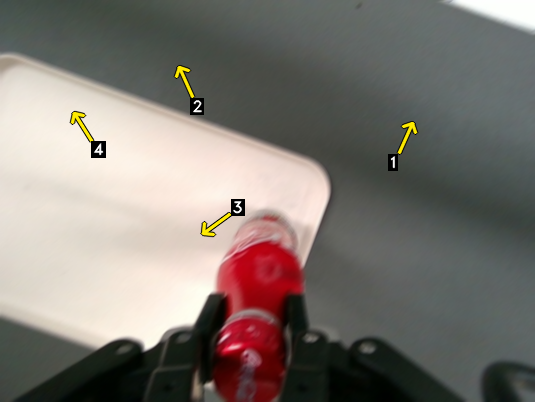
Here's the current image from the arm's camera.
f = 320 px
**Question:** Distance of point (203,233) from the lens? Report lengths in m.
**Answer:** Approximately 0.339 m

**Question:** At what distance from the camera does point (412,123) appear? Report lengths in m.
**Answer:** Approximately 0.337 m

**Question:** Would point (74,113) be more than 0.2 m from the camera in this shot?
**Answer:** Yep

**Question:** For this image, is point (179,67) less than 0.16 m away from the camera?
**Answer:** Nope

